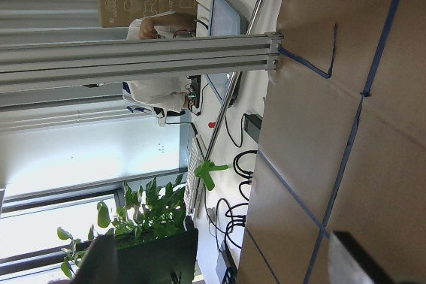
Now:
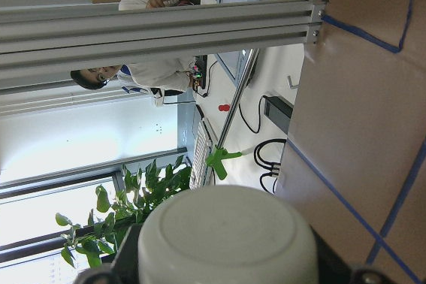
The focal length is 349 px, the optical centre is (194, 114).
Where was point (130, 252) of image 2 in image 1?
on the gripper
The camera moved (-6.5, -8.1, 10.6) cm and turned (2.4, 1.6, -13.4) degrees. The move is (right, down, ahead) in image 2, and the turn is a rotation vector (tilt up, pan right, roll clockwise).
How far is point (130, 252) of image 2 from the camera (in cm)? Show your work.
Same point in image 1: it moves with the camera, so can't triangulate
Depth by eye ≈ 12.7 cm
